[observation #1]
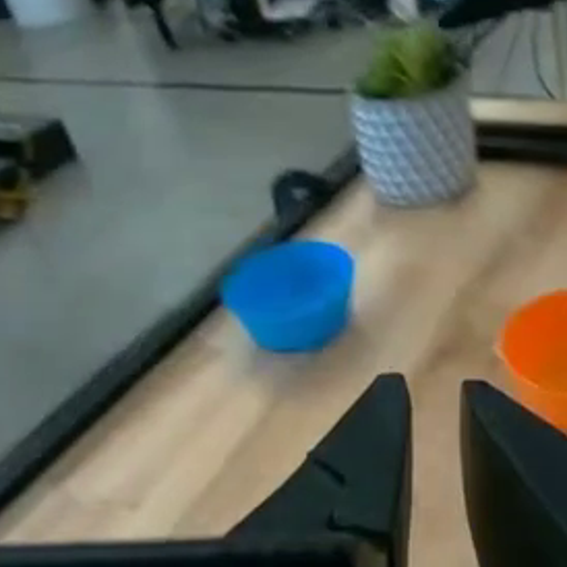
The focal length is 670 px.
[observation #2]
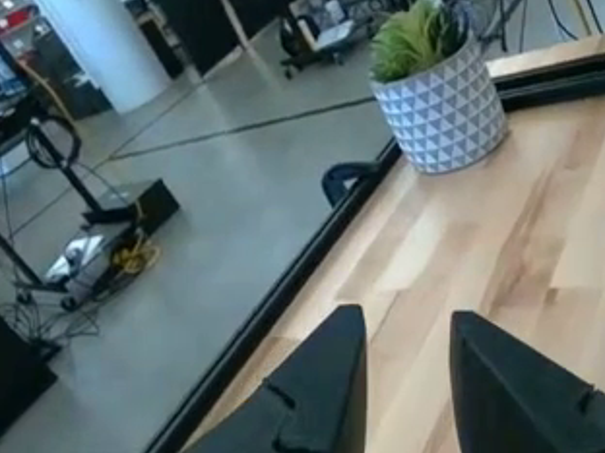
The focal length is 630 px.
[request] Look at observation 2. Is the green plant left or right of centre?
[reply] right
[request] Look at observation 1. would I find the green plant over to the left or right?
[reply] right
